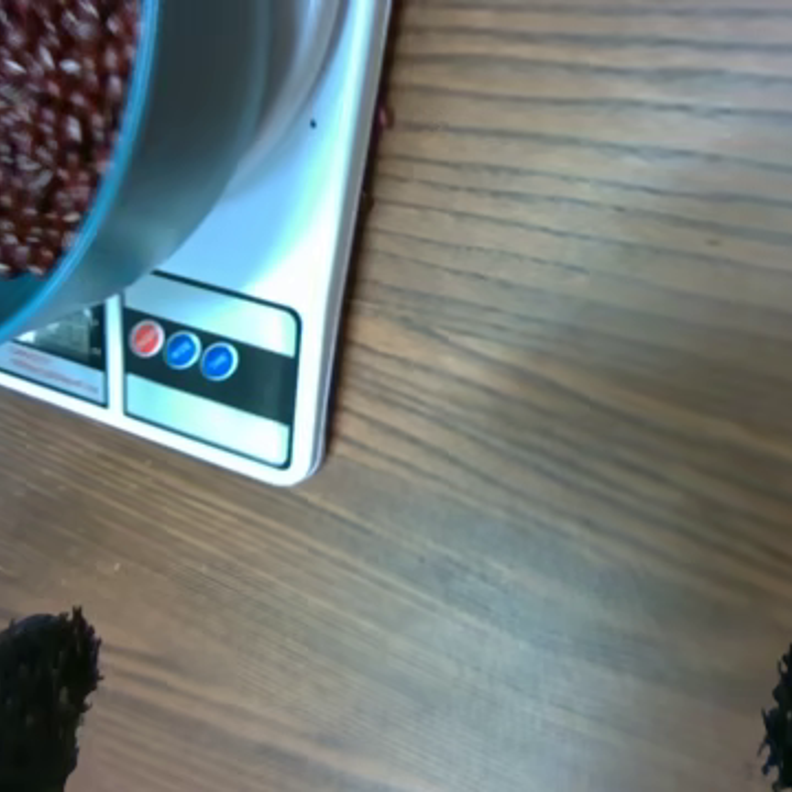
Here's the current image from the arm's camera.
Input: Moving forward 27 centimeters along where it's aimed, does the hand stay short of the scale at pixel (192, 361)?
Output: nope
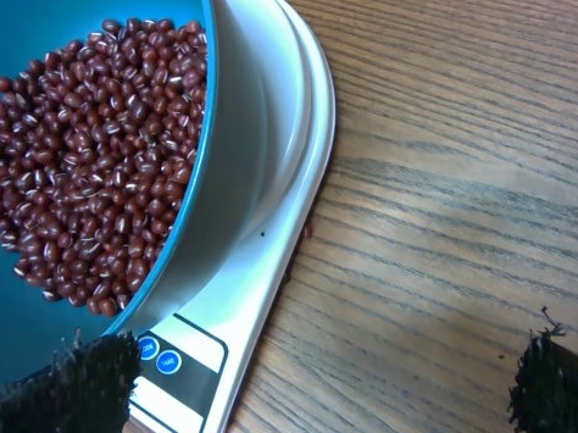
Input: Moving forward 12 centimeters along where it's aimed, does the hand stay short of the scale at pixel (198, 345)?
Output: nope
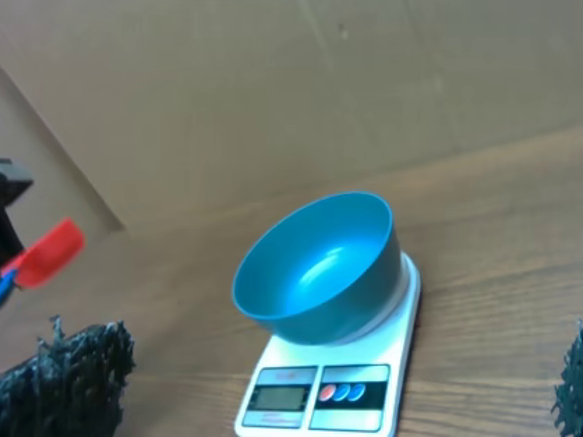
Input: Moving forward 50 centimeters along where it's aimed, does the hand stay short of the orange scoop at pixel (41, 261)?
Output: nope
